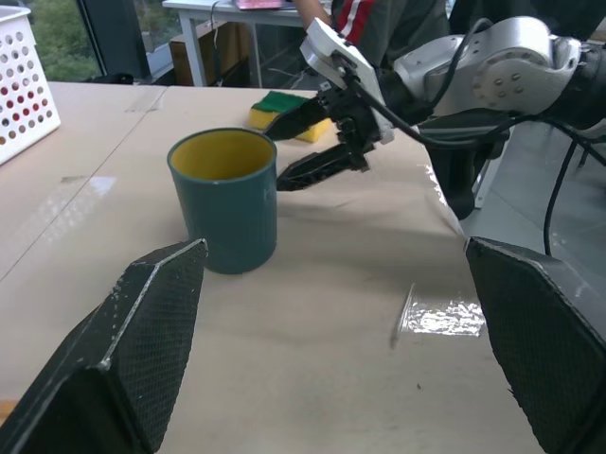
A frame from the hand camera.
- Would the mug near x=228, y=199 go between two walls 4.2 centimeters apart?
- No.
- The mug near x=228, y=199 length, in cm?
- I make the mug near x=228, y=199 about 11.5 centimeters.
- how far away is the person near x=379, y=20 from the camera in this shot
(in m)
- Maybe 0.812 meters.
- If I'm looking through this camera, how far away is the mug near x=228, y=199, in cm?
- 25.9 centimeters, roughly.
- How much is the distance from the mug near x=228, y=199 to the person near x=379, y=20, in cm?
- Straight line: 73.6 centimeters.
